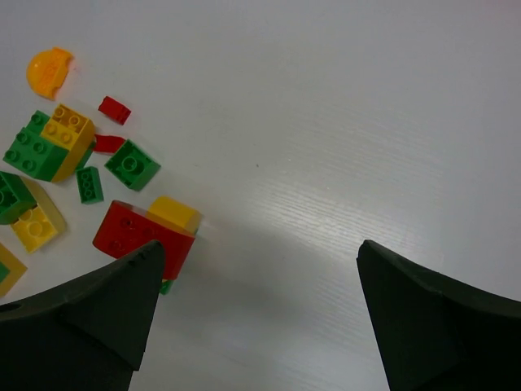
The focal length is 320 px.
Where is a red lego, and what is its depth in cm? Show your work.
Position in the image: (111, 107)
Endpoints: (102, 102), (126, 117)
Apparent span = √((126 - 102)² + (117 - 102)²) = 28 px
Physical span ≈ 2.4 cm
Distance = focal length · physical span / apparent span = 320 · 2.4 / 28 = 27.4 cm
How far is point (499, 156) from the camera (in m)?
0.283
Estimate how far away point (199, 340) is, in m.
0.277
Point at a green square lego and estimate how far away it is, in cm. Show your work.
Position in the image: (131, 164)
Endpoints: (116, 152), (148, 180)
Apparent span = √((148 - 116)² + (180 - 152)²) = 43 px
Physical span ≈ 3.6 cm
Distance = focal length · physical span / apparent span = 320 · 3.6 / 43 = 26.8 cm
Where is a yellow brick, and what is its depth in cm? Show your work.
Position in the image: (176, 215)
Endpoints: (151, 204), (198, 226)
Apparent span = √((198 - 151)² + (226 - 204)²) = 52 px
Physical span ≈ 4.1 cm
Distance = focal length · physical span / apparent span = 320 · 4.1 / 52 = 25.2 cm
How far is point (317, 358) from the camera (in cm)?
27.2
